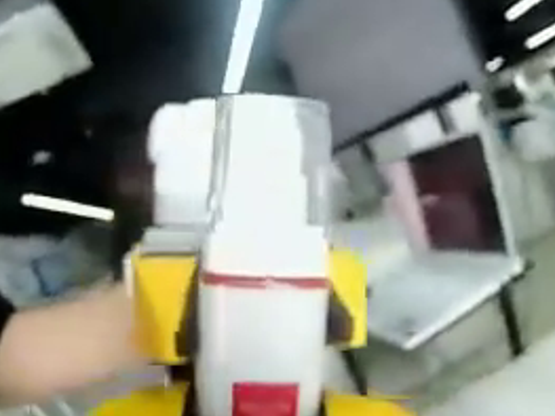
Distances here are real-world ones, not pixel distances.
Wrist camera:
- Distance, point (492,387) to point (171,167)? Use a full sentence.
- A string stretched from point (492,387) to point (171,167) would measure 61.1 cm.
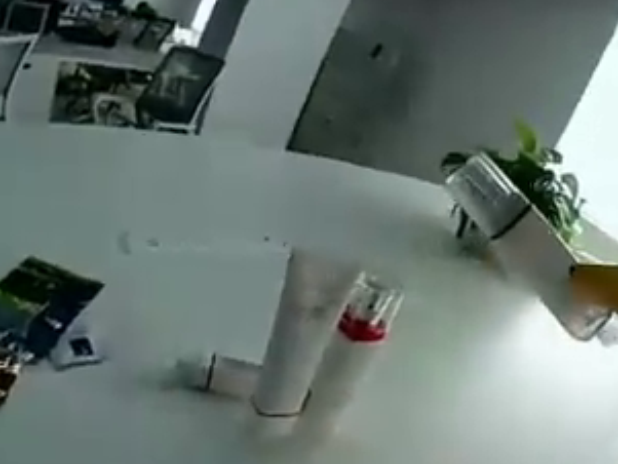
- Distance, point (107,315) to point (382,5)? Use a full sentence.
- A string stretched from point (107,315) to point (382,5) would measure 382.3 cm.
